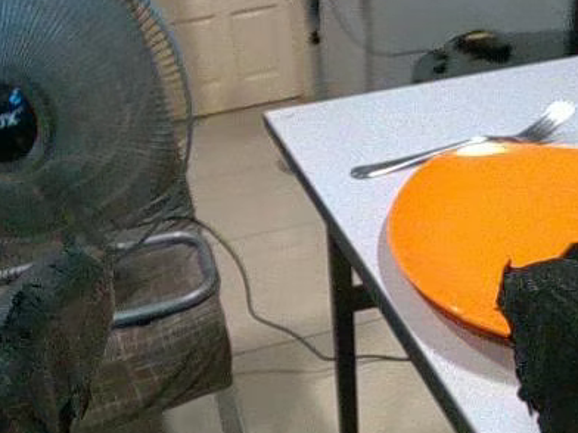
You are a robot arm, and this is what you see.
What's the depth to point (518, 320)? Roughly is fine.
Close to 9cm.
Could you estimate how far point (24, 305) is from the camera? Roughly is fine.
Depth: 7cm.
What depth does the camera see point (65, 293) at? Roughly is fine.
The camera is 8cm from point (65, 293).
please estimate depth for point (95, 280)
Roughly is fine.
Its depth is about 9cm.
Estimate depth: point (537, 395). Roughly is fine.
The camera is 9cm from point (537, 395).
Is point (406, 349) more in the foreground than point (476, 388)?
No
